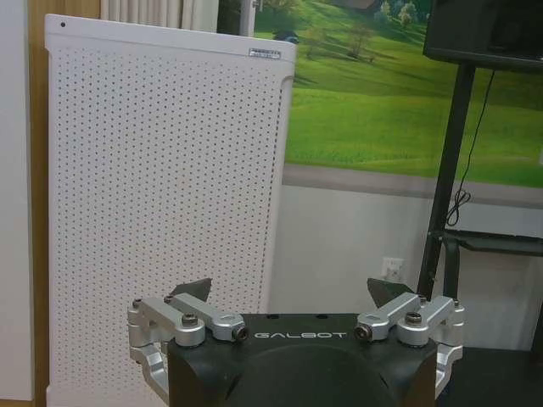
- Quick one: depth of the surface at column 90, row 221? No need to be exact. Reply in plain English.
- Maybe 0.80 m.
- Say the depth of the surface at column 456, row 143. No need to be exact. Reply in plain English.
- Around 1.16 m.
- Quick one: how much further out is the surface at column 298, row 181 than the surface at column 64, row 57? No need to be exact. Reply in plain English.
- Just about 0.58 m.
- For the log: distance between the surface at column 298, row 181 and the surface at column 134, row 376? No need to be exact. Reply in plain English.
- Just about 0.85 m.
